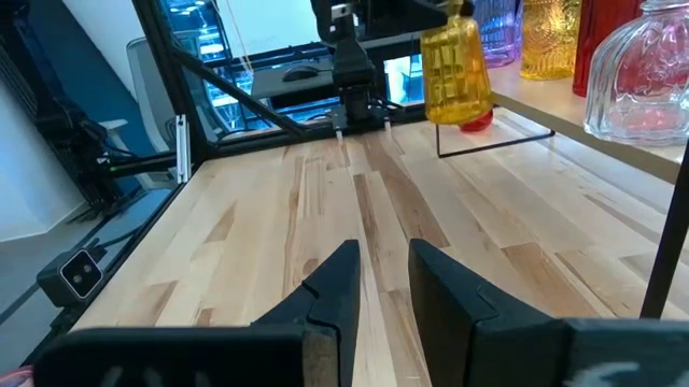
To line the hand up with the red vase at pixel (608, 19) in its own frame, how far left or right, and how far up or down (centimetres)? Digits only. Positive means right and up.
[+18.2, +8.7]
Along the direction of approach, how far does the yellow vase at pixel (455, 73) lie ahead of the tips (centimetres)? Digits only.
26.0
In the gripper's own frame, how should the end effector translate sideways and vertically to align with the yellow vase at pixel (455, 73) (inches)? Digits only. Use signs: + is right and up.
[+3.5, +1.8]
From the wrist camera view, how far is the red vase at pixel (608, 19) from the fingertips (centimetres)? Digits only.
28.0
